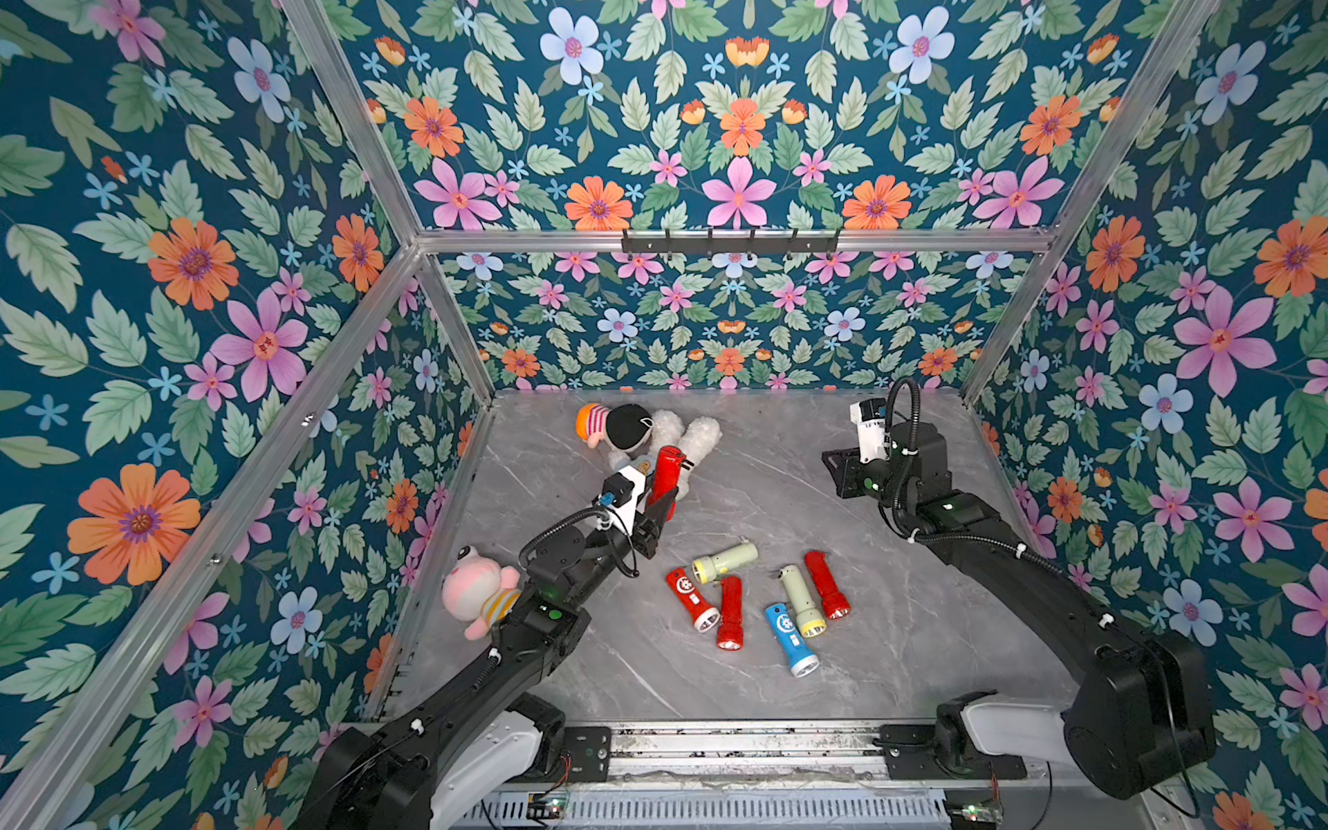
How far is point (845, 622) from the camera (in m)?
0.879
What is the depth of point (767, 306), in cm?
107.7
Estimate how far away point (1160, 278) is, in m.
0.753
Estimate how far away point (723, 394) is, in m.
1.238
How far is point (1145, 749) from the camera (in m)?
0.410
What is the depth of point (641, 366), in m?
1.201
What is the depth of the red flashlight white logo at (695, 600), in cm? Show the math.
Edges: (676, 570), (714, 631)
Actual size ~ 12.1 cm
Apparent size = sqrt((714 - 676)**2 + (631 - 570)**2) = 72 px
Focal length ~ 510 px
Depth = focal length * actual size / apparent size = 510 * 12.1 / 72 = 85.7 cm
